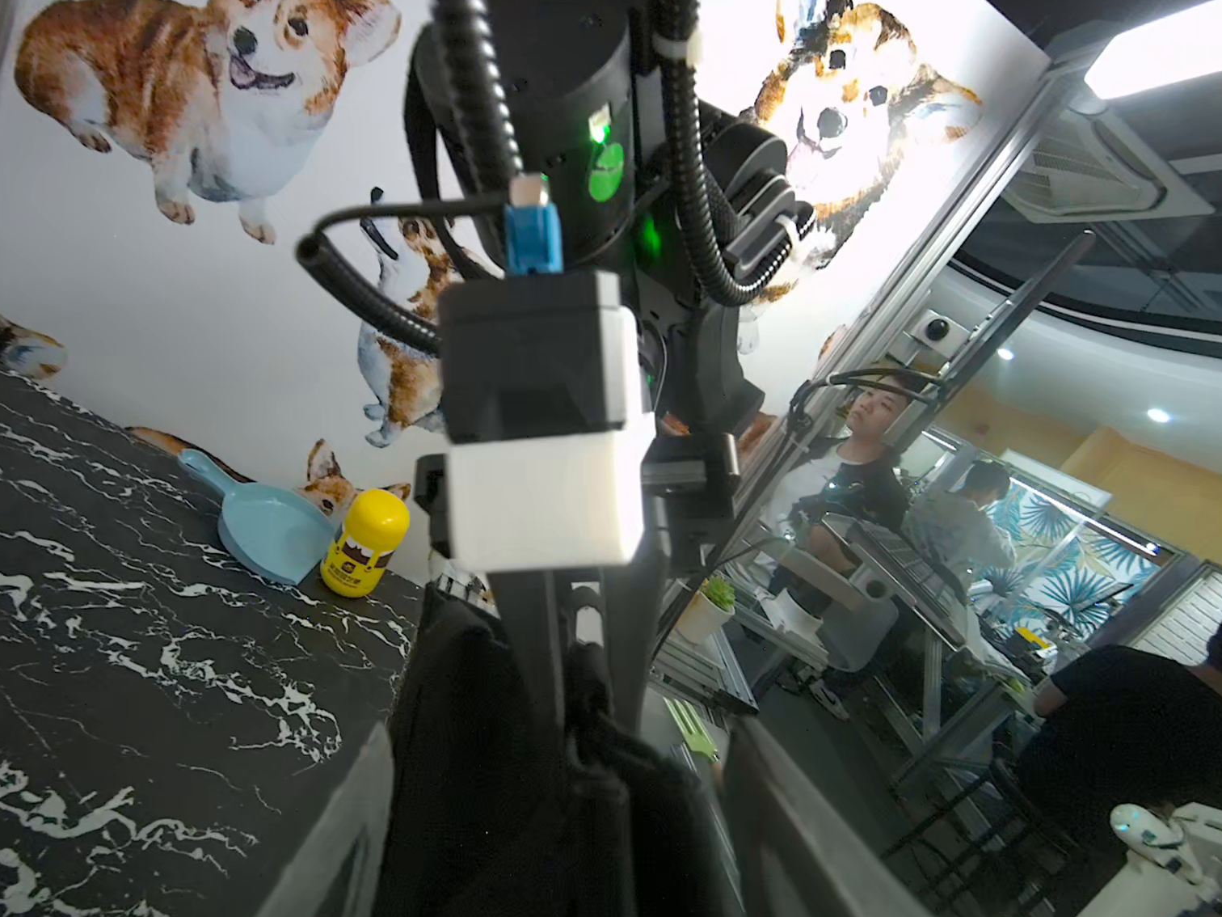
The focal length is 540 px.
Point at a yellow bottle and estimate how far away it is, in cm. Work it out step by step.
Location: (371, 531)
Edge pixels: (337, 593), (391, 494)
Size in the image = √((391 − 337)² + (593 − 494)²) = 113 px
Physical size ≈ 12.9 cm
Distance from the camera = focal length × physical size / size in the image = 540 × 12.9 / 113 = 61.6 cm
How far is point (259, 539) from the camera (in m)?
0.653
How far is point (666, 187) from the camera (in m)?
0.171
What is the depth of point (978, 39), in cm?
60.4
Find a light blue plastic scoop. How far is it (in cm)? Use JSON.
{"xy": [274, 528], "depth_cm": 68.5}
